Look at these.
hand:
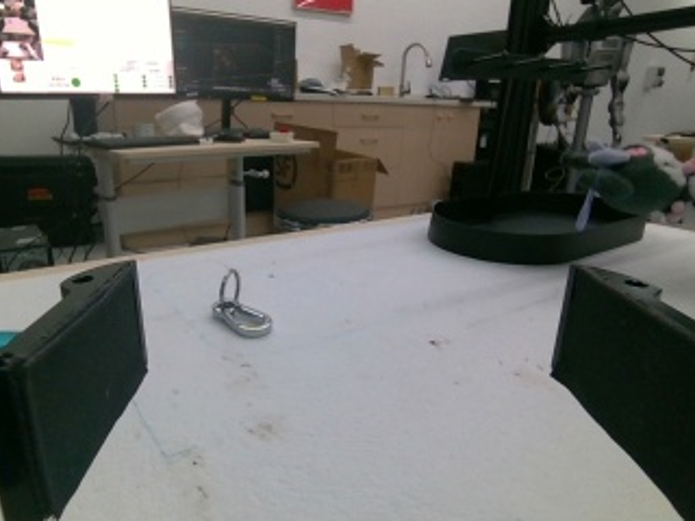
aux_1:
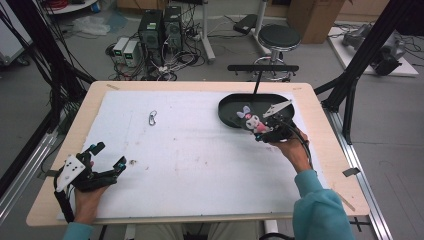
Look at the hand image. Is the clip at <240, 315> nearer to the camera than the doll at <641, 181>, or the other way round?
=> the clip
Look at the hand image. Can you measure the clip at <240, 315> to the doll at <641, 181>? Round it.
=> 0.35m
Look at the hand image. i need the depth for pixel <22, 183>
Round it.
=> 2.22m
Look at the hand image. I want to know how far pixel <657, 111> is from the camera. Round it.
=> 4.29m
